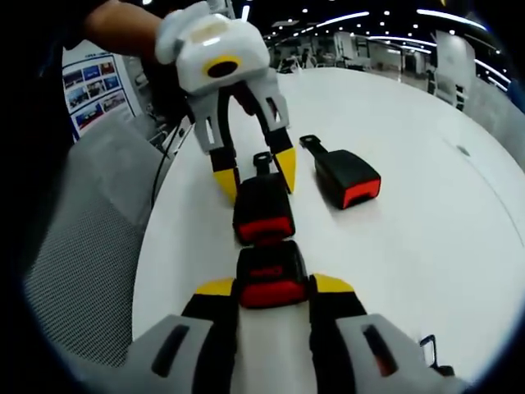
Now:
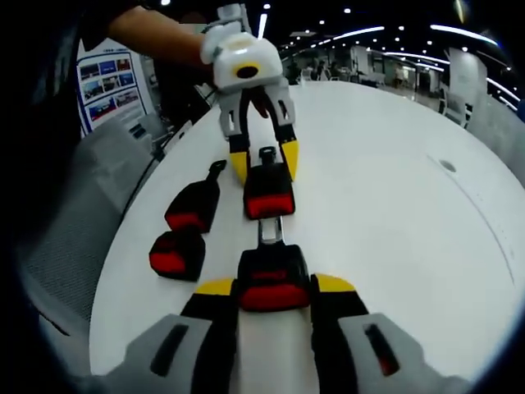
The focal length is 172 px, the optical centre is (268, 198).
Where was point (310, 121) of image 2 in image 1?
[334, 108]
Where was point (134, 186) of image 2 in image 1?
[150, 191]
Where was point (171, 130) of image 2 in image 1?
[162, 130]
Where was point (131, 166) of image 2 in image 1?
[142, 166]
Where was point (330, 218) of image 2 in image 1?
[404, 202]
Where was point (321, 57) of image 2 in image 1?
[305, 45]
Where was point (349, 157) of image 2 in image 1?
[391, 144]
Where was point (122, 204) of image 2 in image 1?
[139, 215]
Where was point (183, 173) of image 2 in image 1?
hidden
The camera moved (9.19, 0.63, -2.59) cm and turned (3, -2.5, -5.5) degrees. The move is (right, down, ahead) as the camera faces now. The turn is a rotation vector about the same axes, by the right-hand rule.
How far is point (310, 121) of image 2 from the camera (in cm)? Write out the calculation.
Same point in image 1: (334, 108)
Lens distortion: too large to triangulate
Estimated depth ≈ 38.4 cm
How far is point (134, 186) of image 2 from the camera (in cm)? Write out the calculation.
Same point in image 1: (150, 191)
Lens distortion: too large to triangulate
Estimated depth ≈ 29.2 cm
